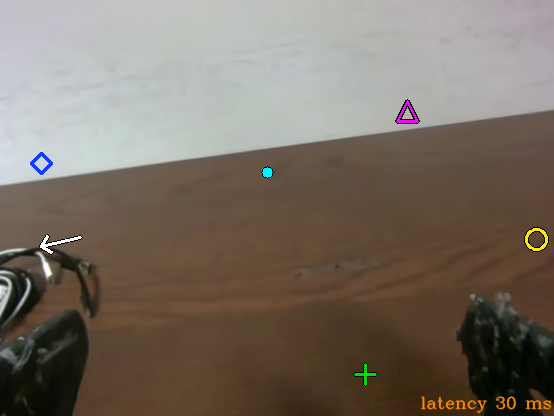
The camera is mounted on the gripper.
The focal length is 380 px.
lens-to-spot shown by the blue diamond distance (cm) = 60.9
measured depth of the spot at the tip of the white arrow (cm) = 44.2
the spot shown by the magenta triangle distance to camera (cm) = 60.0
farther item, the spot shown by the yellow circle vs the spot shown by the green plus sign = spot shown by the yellow circle
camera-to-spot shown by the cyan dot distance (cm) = 54.1
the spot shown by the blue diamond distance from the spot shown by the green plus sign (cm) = 60.4
